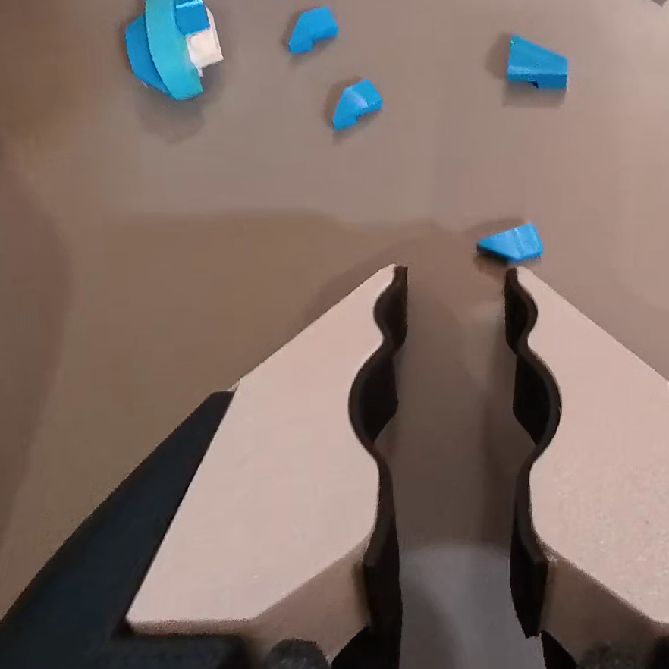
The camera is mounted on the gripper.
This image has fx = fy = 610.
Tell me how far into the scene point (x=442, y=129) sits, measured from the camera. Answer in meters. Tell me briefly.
Roughly 0.165 m from the viewpoint.
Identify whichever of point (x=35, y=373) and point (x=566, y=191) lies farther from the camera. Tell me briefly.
Farther: point (x=35, y=373)
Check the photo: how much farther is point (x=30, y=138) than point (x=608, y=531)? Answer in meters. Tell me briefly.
Point (x=30, y=138) is 0.140 m farther back.
